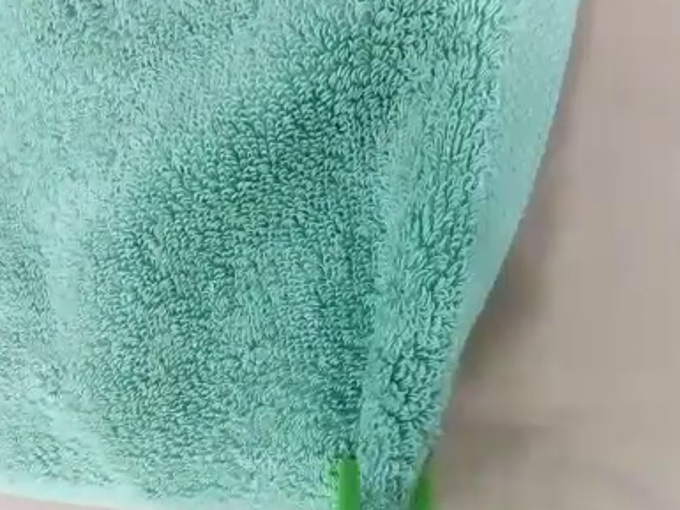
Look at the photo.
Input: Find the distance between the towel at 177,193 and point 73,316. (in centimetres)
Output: approx. 4 centimetres
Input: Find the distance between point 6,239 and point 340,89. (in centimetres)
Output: approx. 9 centimetres
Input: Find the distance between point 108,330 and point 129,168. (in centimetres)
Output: approx. 4 centimetres
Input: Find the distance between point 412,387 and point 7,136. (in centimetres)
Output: approx. 11 centimetres
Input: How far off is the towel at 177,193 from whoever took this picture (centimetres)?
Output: approx. 14 centimetres
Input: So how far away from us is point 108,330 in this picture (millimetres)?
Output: approx. 150 millimetres
